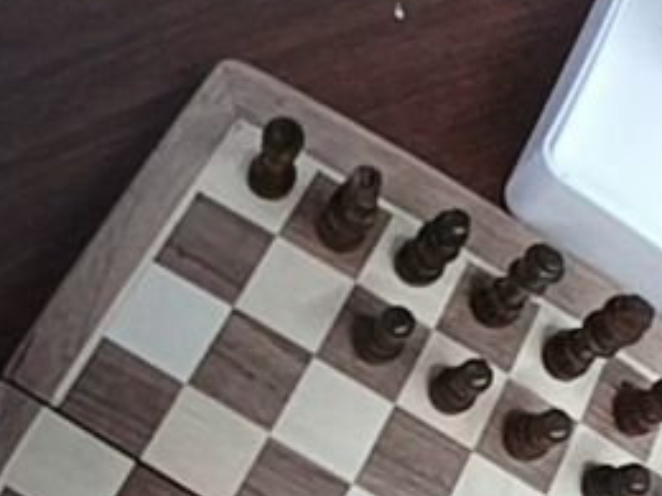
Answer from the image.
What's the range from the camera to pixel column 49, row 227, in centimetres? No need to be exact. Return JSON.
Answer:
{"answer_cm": 30}
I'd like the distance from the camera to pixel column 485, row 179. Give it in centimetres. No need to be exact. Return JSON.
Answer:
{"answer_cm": 34}
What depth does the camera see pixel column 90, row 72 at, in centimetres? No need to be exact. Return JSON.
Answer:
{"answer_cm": 33}
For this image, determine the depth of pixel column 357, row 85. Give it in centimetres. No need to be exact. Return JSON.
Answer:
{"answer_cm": 35}
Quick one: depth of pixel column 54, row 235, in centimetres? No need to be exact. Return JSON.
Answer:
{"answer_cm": 30}
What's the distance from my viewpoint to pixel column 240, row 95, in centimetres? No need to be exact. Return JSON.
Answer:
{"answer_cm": 31}
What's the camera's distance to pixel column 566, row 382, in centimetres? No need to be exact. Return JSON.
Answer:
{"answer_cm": 29}
